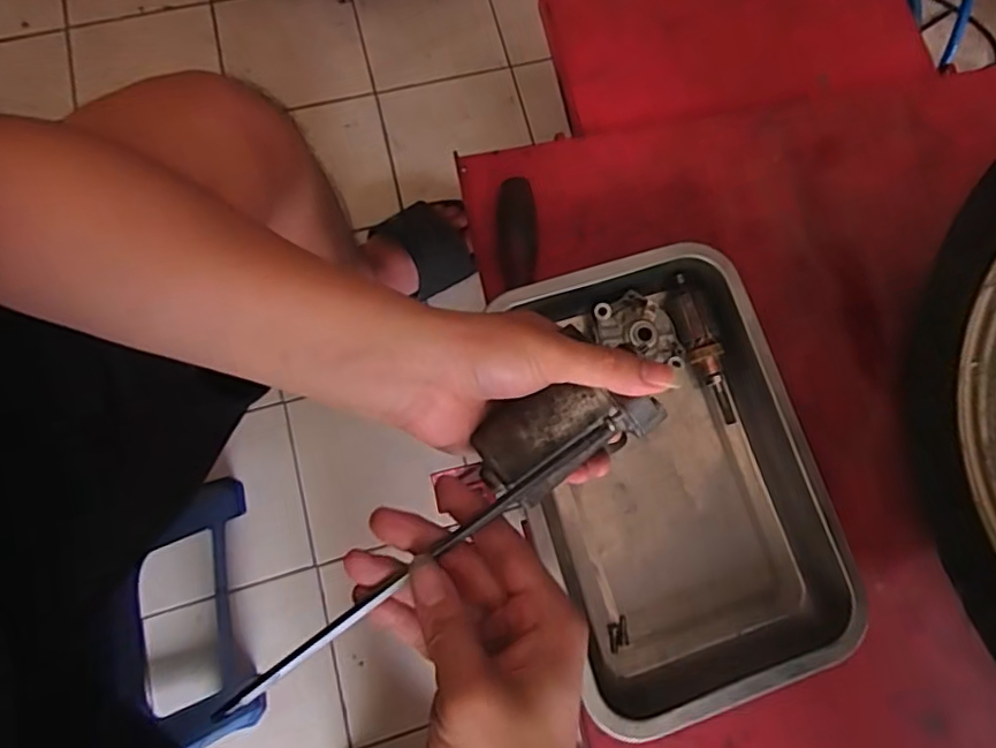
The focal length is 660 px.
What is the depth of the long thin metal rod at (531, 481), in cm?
31.2
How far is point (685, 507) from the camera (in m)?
0.47
